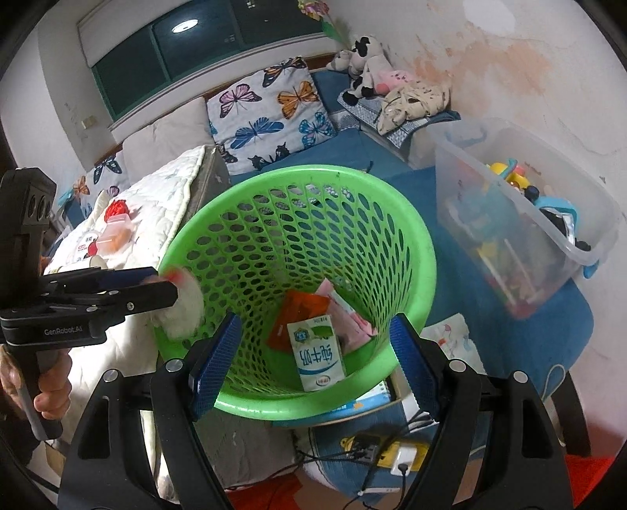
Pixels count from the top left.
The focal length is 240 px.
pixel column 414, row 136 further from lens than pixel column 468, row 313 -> Yes
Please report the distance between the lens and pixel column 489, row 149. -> Approximately 493mm
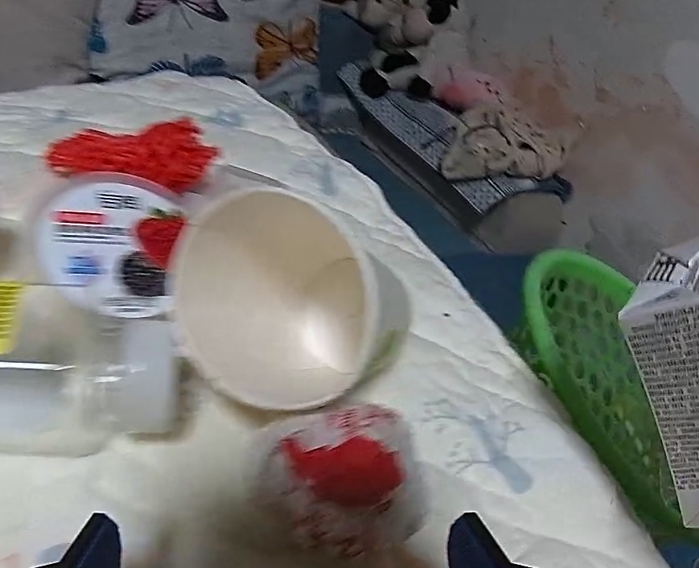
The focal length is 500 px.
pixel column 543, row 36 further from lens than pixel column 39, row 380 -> Yes
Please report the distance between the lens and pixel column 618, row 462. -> Approximately 233mm
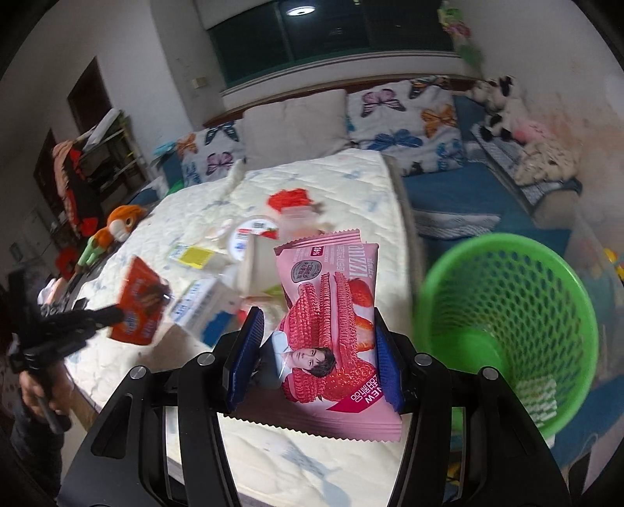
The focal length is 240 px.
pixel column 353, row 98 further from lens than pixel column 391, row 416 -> Yes
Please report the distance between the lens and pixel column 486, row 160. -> Approximately 953mm
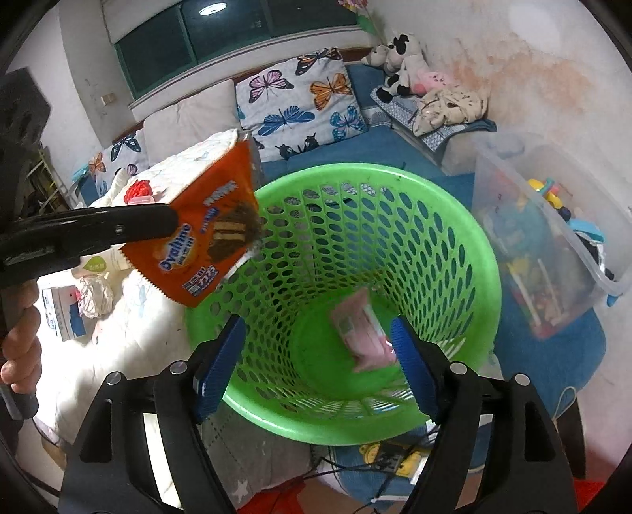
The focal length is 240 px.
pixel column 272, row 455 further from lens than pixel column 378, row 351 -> No
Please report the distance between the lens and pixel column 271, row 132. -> Approximately 1012mm
